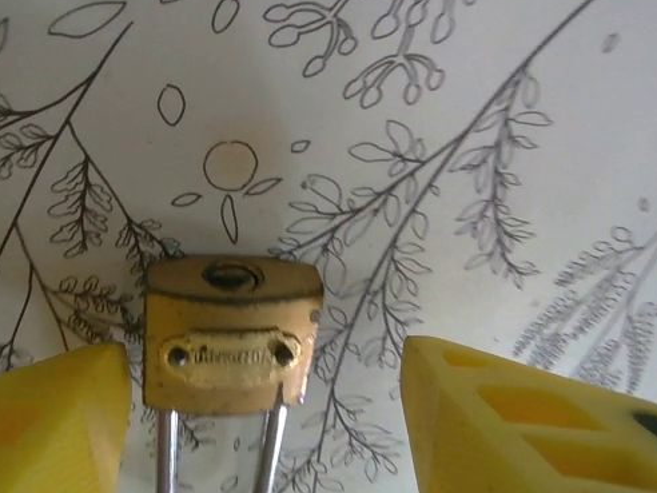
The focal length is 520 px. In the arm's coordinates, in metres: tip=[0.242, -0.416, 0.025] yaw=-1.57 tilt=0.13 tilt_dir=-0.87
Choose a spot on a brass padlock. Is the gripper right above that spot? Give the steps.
Brass padlock: at (233, 336)
Going straight down, the gripper lands at: (262, 364)
Error right in the picture ≈ -0.005 m
Error up in the picture ≈ 0.011 m
Picture right, in the arm's axes = (cos(yaw), sin(yaw)) = (cos(-1.57), sin(-1.57)) = (0.001, -1.000)
Picture up, in the arm's axes = (-sin(yaw), cos(yaw)) = (1.000, 0.001)
Move = error right × picture right + error up × picture up = -0.005 × (0.001, -1.000) + 0.011 × (1.000, 0.001) = (0.011, 0.005) m
Goal = tip + move = (0.242, -0.416) + (0.011, 0.005) = (0.253, -0.411) m
Length of the move = √(0.011² + 0.005²) = 0.012 m
Lined up (within 0.02 m)? 0.012 < 0.02, so yes
